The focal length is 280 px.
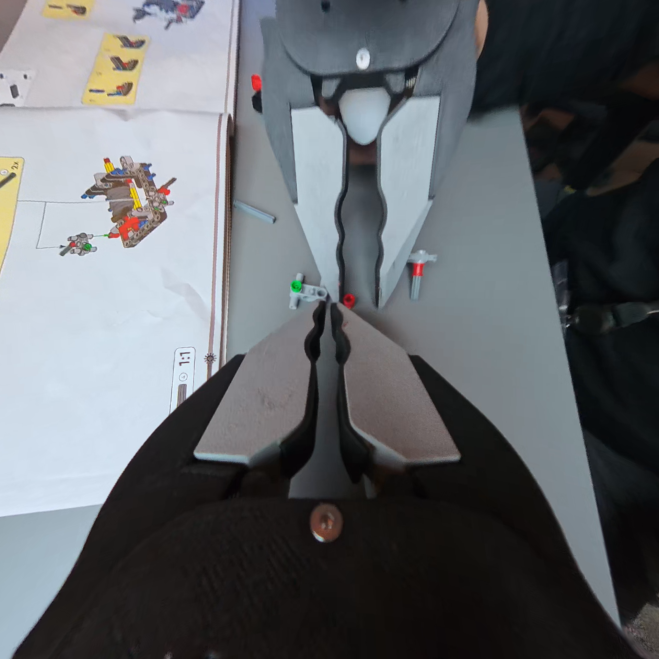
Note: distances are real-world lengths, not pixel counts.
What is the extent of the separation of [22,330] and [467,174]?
1.068 ft

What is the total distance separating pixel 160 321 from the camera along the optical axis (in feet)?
0.531

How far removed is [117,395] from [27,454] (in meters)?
0.045

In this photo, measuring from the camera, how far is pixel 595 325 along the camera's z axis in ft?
0.766

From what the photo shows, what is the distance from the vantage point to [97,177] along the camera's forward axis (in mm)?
190

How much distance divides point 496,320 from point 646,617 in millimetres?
1112

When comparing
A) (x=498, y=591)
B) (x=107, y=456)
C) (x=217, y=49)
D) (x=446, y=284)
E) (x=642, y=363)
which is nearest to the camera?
(x=498, y=591)

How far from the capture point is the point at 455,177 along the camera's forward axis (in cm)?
23.0

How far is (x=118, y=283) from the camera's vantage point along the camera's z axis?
167mm

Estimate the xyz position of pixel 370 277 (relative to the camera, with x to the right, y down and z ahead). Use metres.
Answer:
(0.028, -0.036, 0.189)

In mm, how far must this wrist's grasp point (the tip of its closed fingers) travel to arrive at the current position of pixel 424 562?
121

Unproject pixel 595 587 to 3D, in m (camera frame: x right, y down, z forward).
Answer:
(0.130, 0.126, 0.135)

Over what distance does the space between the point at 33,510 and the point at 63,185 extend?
0.636 feet

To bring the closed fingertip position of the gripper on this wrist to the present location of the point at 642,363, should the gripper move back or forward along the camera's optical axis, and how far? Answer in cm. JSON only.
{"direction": "forward", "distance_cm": 6.4}

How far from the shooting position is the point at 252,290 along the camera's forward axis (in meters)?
0.179

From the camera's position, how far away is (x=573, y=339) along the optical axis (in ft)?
0.839

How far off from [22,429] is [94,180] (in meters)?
0.160

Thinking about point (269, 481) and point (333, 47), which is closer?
point (269, 481)

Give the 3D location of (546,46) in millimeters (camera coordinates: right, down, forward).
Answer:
(167, -218, 213)

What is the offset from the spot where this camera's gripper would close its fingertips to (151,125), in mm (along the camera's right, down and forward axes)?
(-131, -135, 52)

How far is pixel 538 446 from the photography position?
158 mm

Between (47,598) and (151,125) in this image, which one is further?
(151,125)

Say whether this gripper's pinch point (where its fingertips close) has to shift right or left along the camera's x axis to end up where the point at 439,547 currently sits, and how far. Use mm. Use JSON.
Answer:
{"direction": "right", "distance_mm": 19}

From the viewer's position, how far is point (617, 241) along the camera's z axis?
23.4 cm

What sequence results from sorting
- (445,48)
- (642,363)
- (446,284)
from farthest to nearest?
(642,363) > (446,284) > (445,48)

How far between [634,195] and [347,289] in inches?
10.61
